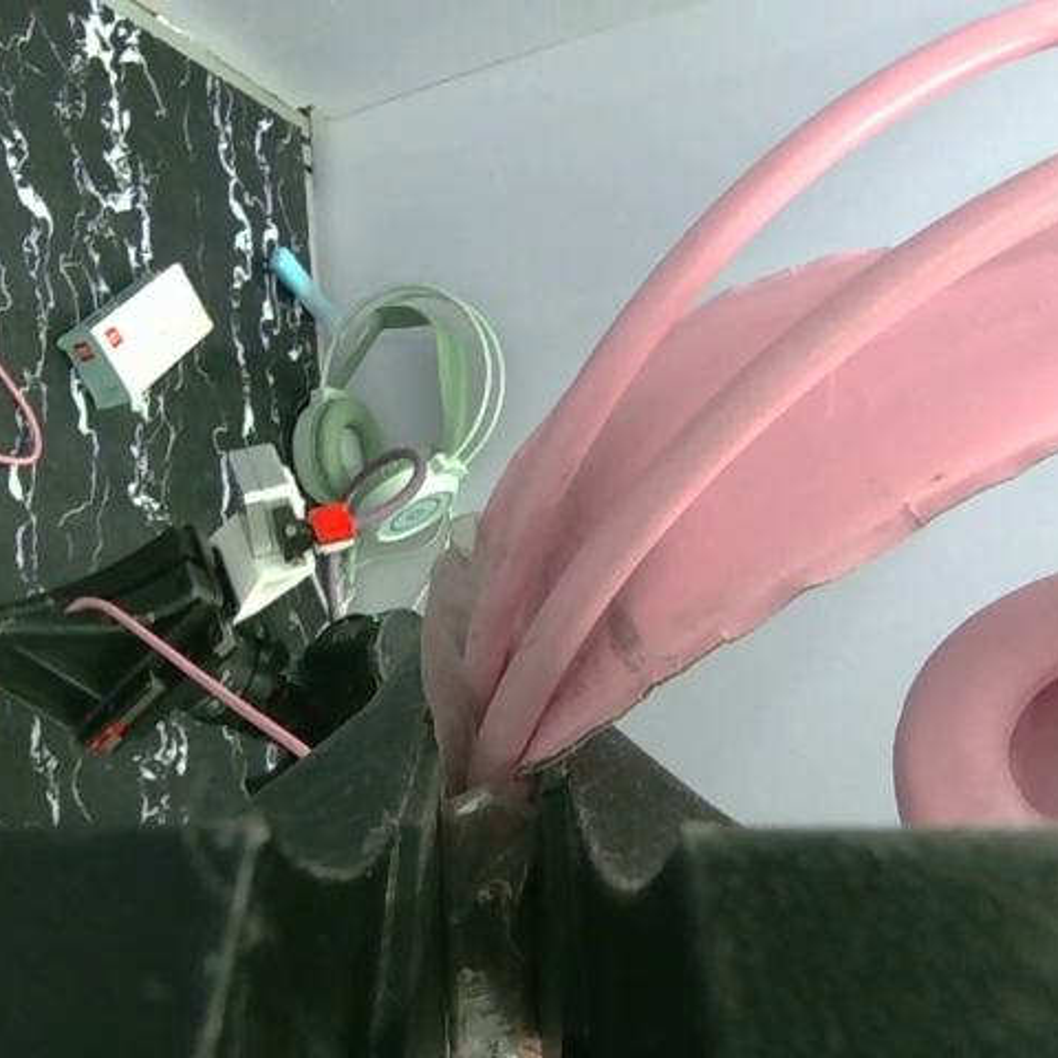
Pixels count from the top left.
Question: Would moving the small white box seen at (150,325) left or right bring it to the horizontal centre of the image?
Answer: right

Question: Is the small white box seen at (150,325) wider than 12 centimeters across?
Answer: No.

